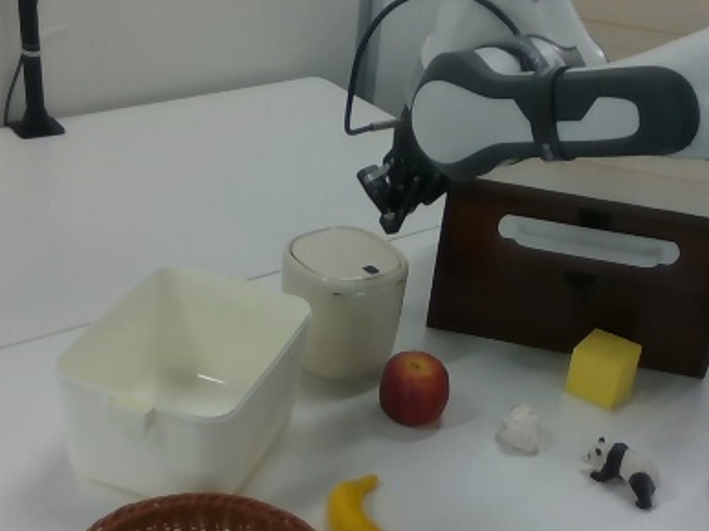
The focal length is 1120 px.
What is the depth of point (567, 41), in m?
0.907
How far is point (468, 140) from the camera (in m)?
0.865
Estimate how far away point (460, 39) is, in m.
0.952
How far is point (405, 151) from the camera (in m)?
1.075
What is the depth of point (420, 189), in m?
1.144
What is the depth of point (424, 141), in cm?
89.8
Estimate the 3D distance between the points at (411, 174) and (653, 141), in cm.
37.8
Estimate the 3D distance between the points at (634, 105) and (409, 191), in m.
0.394
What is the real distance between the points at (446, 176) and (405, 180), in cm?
6.0
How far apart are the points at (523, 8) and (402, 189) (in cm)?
27.1
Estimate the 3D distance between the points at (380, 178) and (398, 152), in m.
0.036
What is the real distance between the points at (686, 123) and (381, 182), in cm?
41.6
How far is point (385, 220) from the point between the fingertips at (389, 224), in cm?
2.3
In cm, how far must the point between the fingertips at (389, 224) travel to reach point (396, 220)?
2.5
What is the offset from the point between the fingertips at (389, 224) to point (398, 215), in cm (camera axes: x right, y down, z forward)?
0.8, -0.6, -3.2
